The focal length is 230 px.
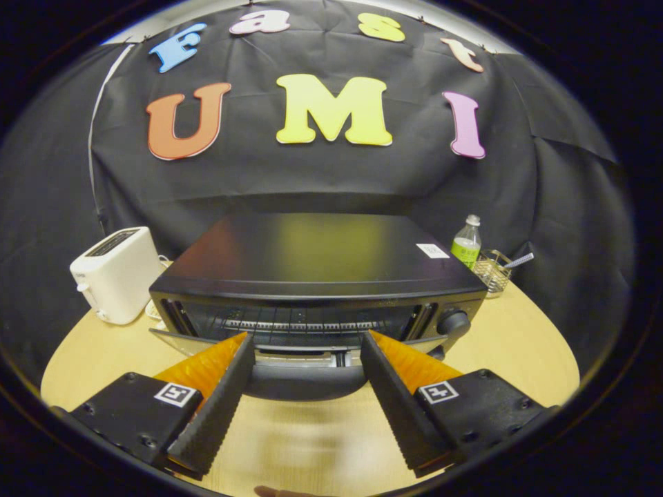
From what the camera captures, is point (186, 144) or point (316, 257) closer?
point (316, 257)

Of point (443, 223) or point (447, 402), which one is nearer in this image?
point (447, 402)

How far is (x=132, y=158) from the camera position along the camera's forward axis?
1.540 ft

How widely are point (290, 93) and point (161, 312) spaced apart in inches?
28.10

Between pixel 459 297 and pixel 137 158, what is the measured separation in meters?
0.897

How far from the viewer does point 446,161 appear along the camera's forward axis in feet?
2.002

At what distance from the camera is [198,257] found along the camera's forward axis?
205mm

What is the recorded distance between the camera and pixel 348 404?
0.218 metres

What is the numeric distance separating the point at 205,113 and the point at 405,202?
0.691 meters

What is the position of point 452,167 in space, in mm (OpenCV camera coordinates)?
(400, -303, 617)

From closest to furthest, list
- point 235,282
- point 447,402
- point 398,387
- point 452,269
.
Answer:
point 447,402 → point 398,387 → point 235,282 → point 452,269

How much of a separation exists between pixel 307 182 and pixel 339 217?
0.315 metres

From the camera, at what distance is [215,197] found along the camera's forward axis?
0.578 meters

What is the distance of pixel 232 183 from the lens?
57.5 centimetres

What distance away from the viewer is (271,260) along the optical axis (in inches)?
8.15

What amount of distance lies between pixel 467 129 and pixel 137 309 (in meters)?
1.092

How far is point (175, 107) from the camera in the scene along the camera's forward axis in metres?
0.452

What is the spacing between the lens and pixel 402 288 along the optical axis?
0.578 feet

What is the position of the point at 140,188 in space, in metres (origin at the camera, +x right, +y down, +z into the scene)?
(-0.612, -0.238, 0.517)

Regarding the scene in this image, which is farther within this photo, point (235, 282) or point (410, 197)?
point (410, 197)

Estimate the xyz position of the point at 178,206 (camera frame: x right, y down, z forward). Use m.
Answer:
(-0.462, -0.157, 0.567)

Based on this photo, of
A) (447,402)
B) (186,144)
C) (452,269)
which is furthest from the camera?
(186,144)

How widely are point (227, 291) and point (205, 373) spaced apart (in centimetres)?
8.7
